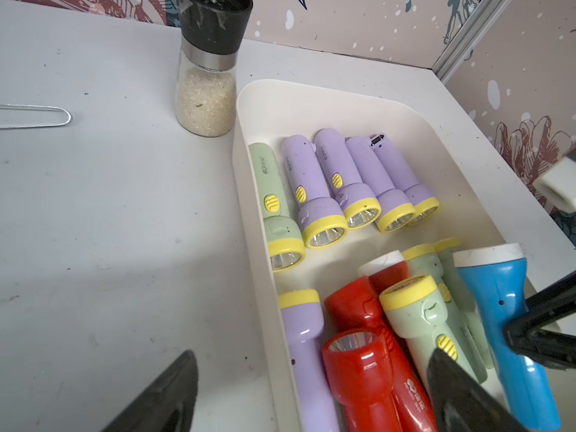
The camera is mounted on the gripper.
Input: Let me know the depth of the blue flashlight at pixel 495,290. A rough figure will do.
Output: Approximately 18 centimetres
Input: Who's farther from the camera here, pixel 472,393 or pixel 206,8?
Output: Pixel 206,8
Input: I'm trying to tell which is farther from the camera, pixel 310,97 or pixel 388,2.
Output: Pixel 388,2
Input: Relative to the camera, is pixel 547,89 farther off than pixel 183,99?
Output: Yes
